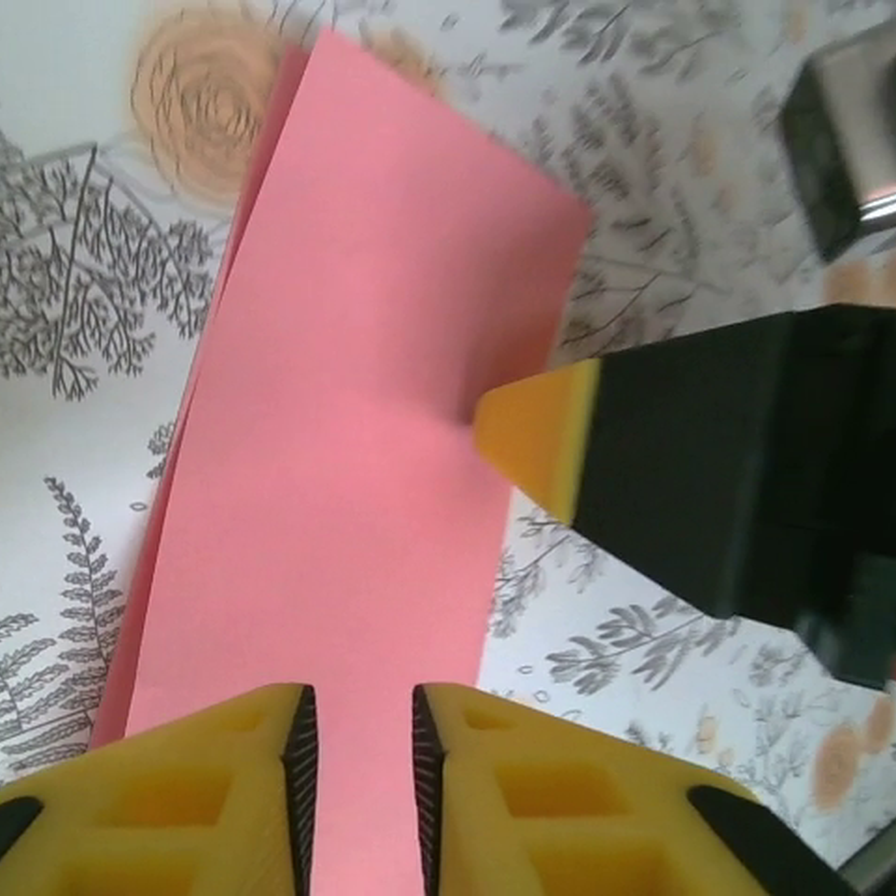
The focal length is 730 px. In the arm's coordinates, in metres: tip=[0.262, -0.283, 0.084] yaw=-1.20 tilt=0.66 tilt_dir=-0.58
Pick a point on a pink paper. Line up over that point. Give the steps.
Pink paper: at (396, 284)
Going straight down, the gripper lands at: (181, 587)
Error right in the picture ≈ 0.055 m
Error up in the picture ≈ 0.067 m
Picture right, in the arm's axes = (cos(yaw), sin(yaw)) = (cos(-1.20), sin(-1.20)) = (0.362, -0.932)
Picture up, in the arm's axes = (-sin(yaw), cos(yaw)) = (0.932, 0.362)
Move = error right * picture right + error up * picture up = 0.055 * (0.362, -0.932) + 0.067 * (0.932, 0.362) = (0.082, -0.027) m
Goal = tip + move = (0.262, -0.283) + (0.082, -0.027) = (0.344, -0.310) m
Length of the move = sqrt(0.082^2 + (-0.027)^2) = 0.086 m
Lined up already (within 0.02 m)? 0.086 >= 0.02, so no
